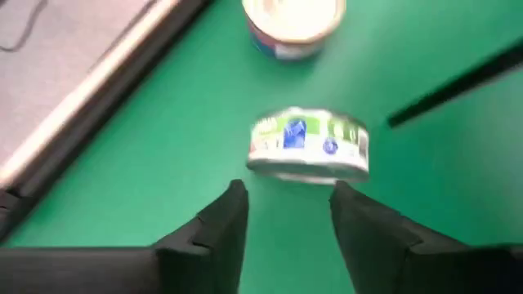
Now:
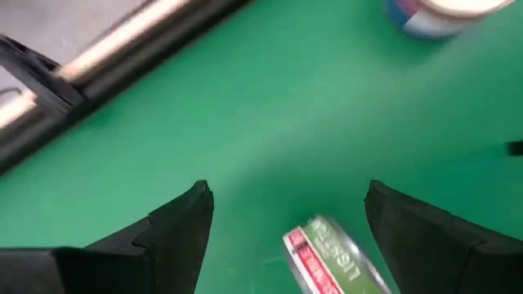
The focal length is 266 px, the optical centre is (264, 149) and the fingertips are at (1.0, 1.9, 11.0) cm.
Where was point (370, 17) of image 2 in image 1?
[250, 56]
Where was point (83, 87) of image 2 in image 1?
[16, 189]
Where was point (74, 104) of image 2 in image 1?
[11, 206]
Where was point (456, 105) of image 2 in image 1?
[339, 104]
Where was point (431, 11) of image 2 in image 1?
[289, 44]
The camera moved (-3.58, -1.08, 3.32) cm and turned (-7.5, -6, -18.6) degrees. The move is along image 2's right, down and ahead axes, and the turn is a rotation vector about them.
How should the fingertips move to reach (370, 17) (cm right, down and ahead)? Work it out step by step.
Same point in image 1: (250, 56)
Lens distortion: small
With the camera's turn undone = (250, 56) rotated by (7.5, 6, 18.6) degrees = (316, 20)
Disparity in x = 316 - 370 = -54 px
Pixels from centre = 316 - 264 = 52 px
Depth = (focal length * move right - pixels from centre * move ahead) / disparity = (266 * (-3.58) - 52 * 3.32) / (-54) = (-952.28 - 172.64) / (-54) = -1124.92 / (-54) = 20.8 cm
Right of the camera ≈ 8.4 cm
Down from the camera ≈ -10.5 cm
Offset = (right, down, depth) - fingertips = (8.4, -10.5, 20.8) - (1.0, 1.9, 11.0) = (7.4, -12.4, 9.8) cm
Would the fingertips close on that exact spot? no
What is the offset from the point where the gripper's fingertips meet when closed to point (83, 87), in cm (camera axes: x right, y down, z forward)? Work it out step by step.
Same point in image 1: (16, 189)
Lens distortion: small, but the point shifts too little to triangulate reliably
Depth by eye ≈ 19.5 cm
Right of the camera = (x - centre x) * depth / focal length = (83 - 264) * 19.5 / 266 = -13.3 cm
Down from the camera = (y - centre y) * depth / focal length = (87 - 149) * 19.5 / 266 = -4.5 cm
Offset = (right, down, depth) - fingertips = (-13.3, -4.5, 19.5) - (1.0, 1.9, 11.0) = (-14.3, -6.4, 8.5) cm
Would the fingertips close on that exact spot? no
